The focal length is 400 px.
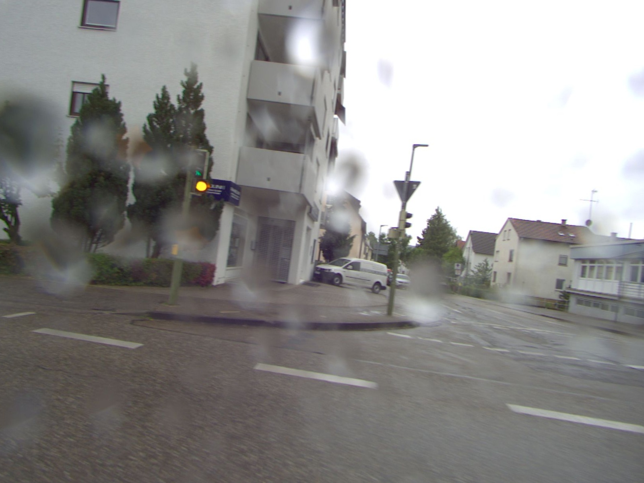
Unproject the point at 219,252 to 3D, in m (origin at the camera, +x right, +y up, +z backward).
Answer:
(-3.18, -0.35, -12.24)

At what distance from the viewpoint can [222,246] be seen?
12460mm

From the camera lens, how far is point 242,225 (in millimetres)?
16348

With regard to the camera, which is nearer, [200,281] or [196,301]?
[196,301]

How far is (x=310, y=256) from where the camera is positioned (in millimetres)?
21176

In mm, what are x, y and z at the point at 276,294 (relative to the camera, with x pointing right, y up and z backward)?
(-1381, -1564, -12025)

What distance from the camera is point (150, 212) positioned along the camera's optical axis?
9.74 m

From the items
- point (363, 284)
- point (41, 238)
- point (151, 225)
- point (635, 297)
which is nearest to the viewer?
point (151, 225)

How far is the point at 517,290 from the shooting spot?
48459 mm

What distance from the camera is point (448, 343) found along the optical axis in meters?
8.78

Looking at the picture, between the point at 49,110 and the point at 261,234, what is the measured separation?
8.23 meters

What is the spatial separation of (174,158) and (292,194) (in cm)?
445

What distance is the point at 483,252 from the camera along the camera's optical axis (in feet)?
222

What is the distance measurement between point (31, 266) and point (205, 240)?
3.89m

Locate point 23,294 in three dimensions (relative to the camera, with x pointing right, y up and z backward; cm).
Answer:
(-538, -92, -701)

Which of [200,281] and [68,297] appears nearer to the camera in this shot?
[68,297]

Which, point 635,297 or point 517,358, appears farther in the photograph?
point 635,297

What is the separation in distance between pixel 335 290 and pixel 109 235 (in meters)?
10.7

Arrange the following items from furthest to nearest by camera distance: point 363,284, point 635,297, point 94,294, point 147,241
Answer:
point 635,297 > point 363,284 > point 147,241 > point 94,294

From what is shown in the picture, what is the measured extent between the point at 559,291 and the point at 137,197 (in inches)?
1995

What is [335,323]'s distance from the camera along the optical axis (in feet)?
28.2

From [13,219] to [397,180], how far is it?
34.7 feet

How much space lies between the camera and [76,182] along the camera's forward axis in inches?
341
